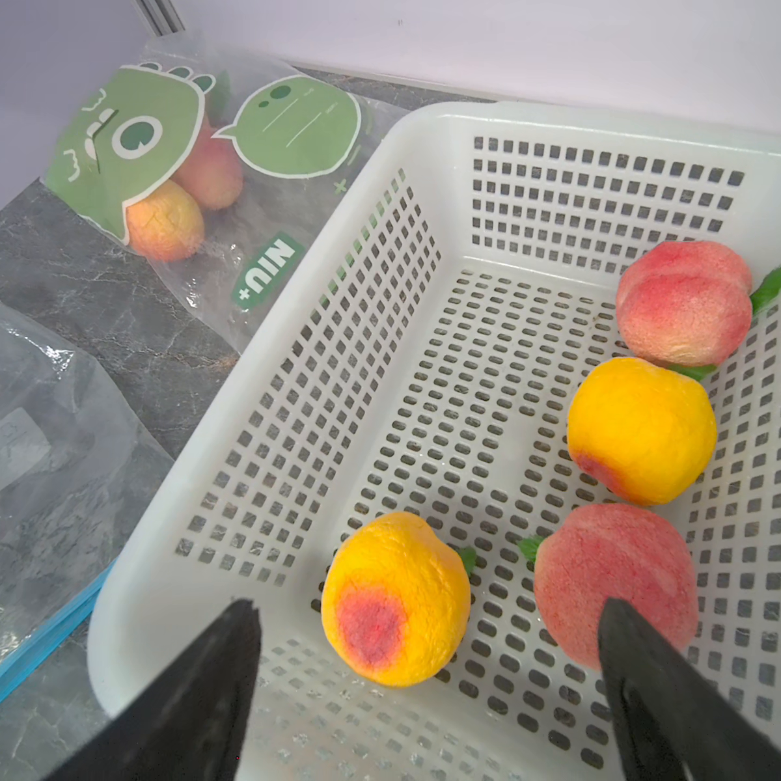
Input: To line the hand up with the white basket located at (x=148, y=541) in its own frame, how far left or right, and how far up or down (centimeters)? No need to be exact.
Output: left 12 cm, down 5 cm
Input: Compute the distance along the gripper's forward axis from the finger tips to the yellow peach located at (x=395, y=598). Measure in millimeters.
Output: 69 mm
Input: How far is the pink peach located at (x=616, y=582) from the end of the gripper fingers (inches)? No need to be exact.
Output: 5 in
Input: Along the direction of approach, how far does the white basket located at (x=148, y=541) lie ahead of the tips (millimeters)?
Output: 76 mm
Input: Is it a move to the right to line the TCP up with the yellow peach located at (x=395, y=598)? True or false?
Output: false
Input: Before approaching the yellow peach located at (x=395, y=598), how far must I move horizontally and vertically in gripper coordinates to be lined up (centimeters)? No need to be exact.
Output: left 1 cm, down 8 cm
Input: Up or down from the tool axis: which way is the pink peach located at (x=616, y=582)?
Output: down
